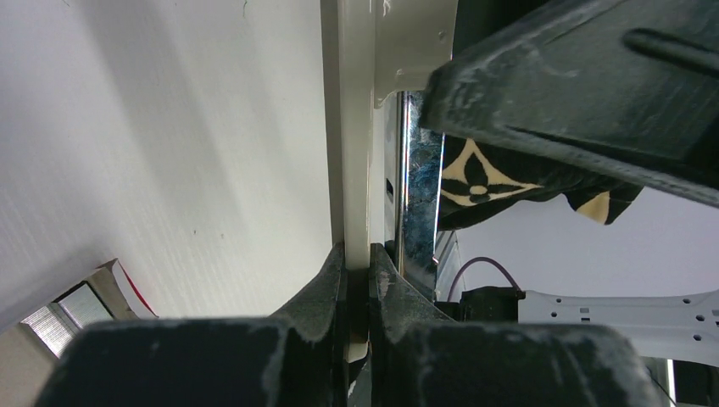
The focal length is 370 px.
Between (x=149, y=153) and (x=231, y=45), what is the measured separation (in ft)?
0.342

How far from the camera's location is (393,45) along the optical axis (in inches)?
3.70

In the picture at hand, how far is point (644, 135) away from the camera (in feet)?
0.247

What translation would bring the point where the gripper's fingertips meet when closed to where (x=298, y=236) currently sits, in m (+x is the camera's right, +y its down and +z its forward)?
(-0.054, 0.008, 0.157)

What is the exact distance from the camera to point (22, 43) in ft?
0.499

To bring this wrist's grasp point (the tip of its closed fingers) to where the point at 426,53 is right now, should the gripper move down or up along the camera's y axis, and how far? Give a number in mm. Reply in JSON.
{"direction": "up", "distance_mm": 58}

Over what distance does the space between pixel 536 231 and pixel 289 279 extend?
0.574 metres

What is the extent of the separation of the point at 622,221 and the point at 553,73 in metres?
0.714

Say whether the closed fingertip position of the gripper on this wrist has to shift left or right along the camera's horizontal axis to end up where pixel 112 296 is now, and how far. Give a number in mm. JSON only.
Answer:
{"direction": "left", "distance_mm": 115}

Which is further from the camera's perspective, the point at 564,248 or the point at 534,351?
the point at 564,248

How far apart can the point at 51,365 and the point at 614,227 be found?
2.498 feet

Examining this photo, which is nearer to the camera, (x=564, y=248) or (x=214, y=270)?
(x=214, y=270)

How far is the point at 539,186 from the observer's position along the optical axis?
1.658 ft

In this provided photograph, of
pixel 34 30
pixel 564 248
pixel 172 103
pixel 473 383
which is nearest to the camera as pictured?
pixel 473 383

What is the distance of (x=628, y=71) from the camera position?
2.64 inches

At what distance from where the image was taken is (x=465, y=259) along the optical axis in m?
0.795

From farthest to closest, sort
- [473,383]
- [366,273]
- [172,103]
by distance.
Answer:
[172,103] → [366,273] → [473,383]

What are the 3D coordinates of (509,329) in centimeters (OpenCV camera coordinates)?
(1.3, 1.2, 3.4)

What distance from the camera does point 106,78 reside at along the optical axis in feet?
0.590

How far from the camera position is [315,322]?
73 mm

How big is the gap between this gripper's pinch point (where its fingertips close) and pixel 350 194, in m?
0.054

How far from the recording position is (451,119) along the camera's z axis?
66 millimetres

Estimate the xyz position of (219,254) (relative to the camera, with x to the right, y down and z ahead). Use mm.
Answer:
(-93, 32, 233)

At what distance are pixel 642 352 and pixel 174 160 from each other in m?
0.435

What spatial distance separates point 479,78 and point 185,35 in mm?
220

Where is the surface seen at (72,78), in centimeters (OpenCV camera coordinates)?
(-13.5, -5.8, 16.7)
